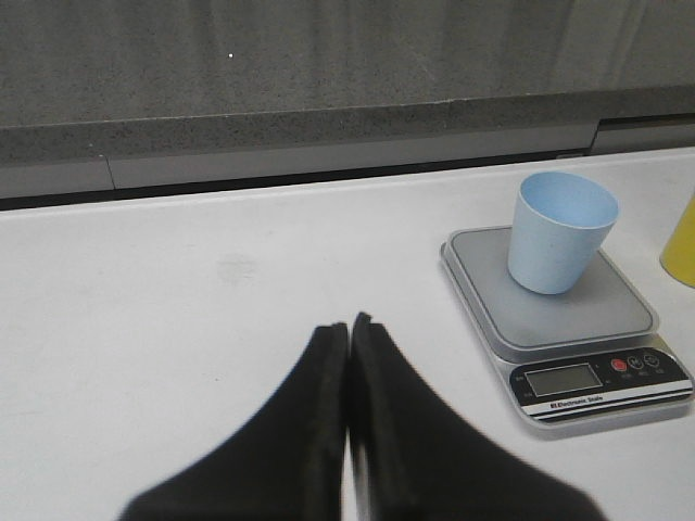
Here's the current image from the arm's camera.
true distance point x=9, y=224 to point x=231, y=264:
0.238 m
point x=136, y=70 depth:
0.622 m
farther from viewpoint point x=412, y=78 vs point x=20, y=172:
point x=412, y=78
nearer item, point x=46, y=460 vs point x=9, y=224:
point x=46, y=460
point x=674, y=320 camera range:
0.482 m
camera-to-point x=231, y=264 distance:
0.517 m
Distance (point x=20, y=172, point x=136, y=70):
0.172 m
